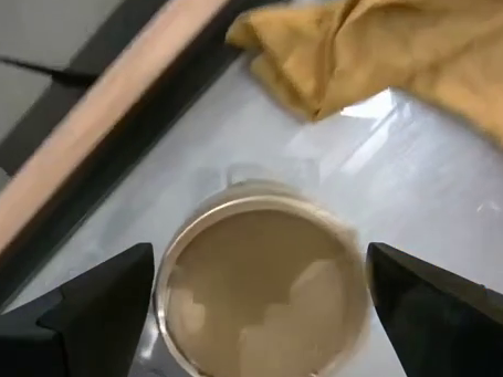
Can you tell me the distance from the gripper's fingers to the tan-lidded jar @ column 260, row 284 in cm? Just the number. 1.2
